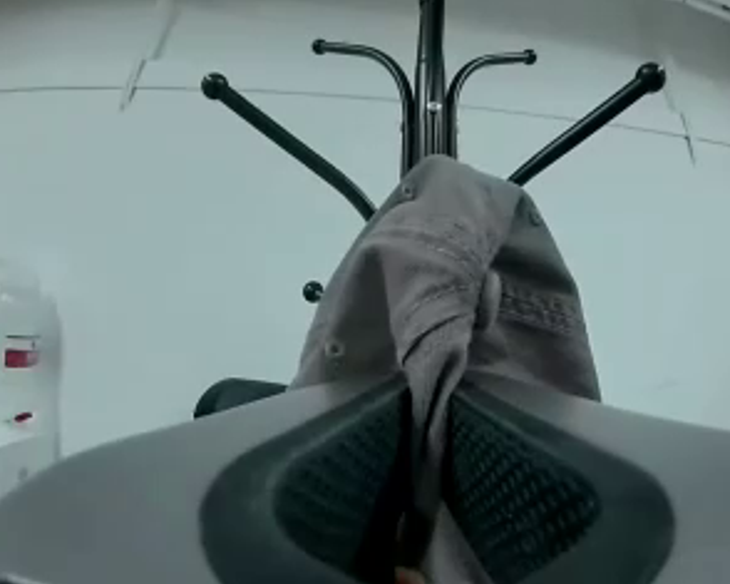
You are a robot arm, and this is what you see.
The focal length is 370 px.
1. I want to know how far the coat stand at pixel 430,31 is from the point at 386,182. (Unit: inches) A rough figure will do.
Looks like 40 in.
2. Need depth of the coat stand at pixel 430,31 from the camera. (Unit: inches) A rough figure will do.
I'd say 12 in.
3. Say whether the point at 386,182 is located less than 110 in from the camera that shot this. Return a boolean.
True
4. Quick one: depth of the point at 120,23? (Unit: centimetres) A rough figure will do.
It's 138 cm away.
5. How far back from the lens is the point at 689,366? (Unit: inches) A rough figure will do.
About 49 in from the camera.
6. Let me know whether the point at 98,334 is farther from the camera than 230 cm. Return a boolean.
False
